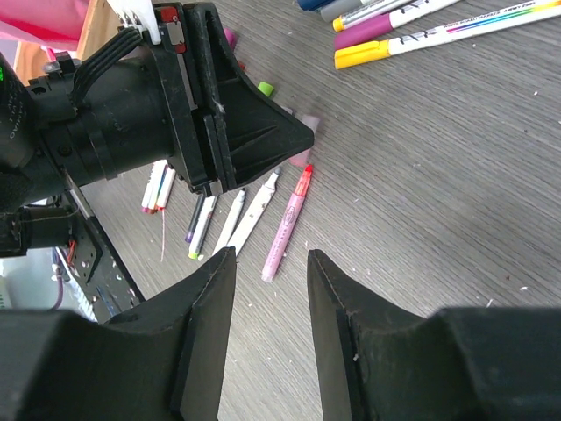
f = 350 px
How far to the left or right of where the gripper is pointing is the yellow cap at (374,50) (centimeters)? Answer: Right 6.9 centimeters
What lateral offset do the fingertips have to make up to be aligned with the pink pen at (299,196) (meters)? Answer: Right 0.021 meters
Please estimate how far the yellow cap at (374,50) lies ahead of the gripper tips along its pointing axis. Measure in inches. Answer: 6.0 inches
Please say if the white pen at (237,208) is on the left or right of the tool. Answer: Left
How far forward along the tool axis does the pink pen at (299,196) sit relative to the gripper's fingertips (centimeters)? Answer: 10.4 centimeters
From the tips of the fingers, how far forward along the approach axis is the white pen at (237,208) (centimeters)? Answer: 12.8 centimeters
